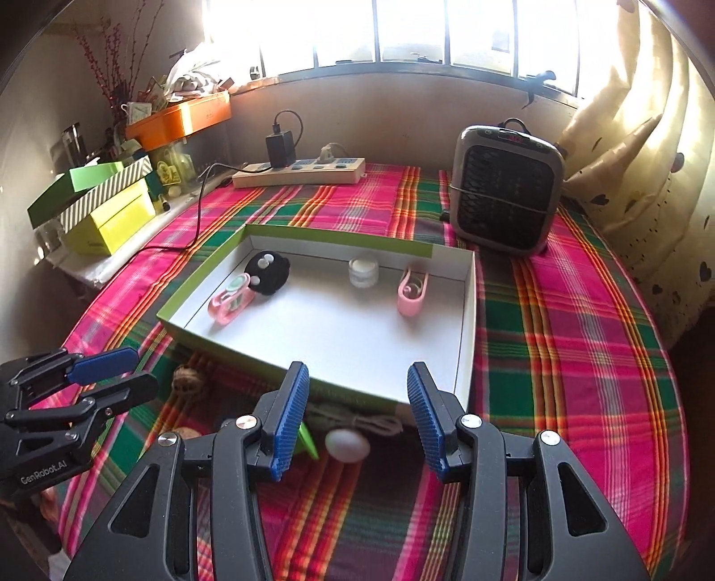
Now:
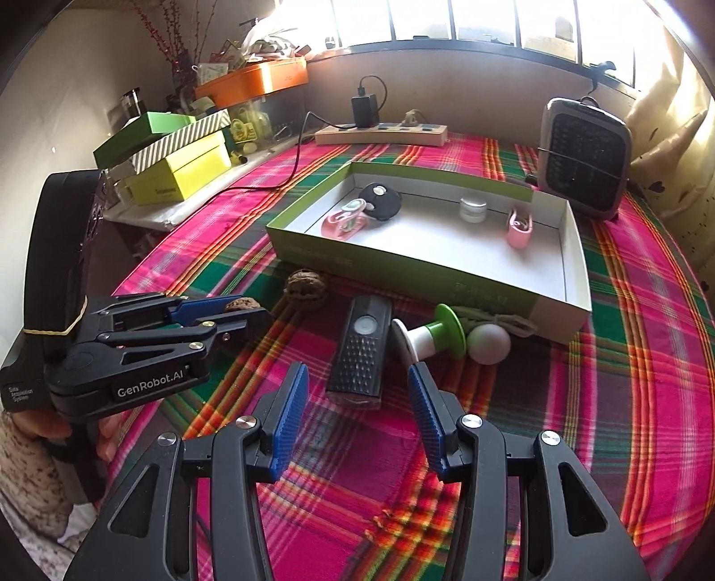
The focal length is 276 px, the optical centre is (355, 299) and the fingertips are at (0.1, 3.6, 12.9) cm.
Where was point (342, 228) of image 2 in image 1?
[227, 308]
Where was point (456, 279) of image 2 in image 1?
[313, 383]
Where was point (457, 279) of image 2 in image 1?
[314, 384]
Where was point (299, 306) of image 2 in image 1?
[186, 398]
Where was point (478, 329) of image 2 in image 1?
[332, 434]
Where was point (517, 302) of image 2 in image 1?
[376, 405]
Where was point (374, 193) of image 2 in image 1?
[258, 267]
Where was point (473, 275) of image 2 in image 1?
[326, 383]
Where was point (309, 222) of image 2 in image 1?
[198, 302]
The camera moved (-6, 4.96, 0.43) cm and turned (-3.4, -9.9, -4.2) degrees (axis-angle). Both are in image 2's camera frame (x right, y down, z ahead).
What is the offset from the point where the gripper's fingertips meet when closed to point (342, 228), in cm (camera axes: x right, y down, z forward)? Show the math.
In image 1: (227, 308)
Lens distortion: too large to triangulate
Depth by eye ≈ 23.4 cm
Right of the camera ≈ -1.2 cm
Down from the camera ≈ -6.2 cm
Offset = (right, down, depth) - fingertips = (-1.2, -6.2, 23.4) - (0.1, 3.6, 12.9) = (-1.3, -9.8, 10.5) cm
Between the fingers? no
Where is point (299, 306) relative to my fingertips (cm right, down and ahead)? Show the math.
In image 1: (186, 398)
Lens distortion: too large to triangulate
Depth by eye ≈ 18.1 cm
Right of the camera = (x - centre x) × depth / focal length = (299 - 355) × 18.1 / 276 = -3.7 cm
Down from the camera = (y - centre y) × depth / focal length = (306 - 299) × 18.1 / 276 = 0.5 cm
Offset = (right, down, depth) - fingertips = (-3.7, 0.5, 18.1) - (0.1, 3.6, 12.9) = (-3.8, -3.1, 5.2) cm
Between the fingers? no
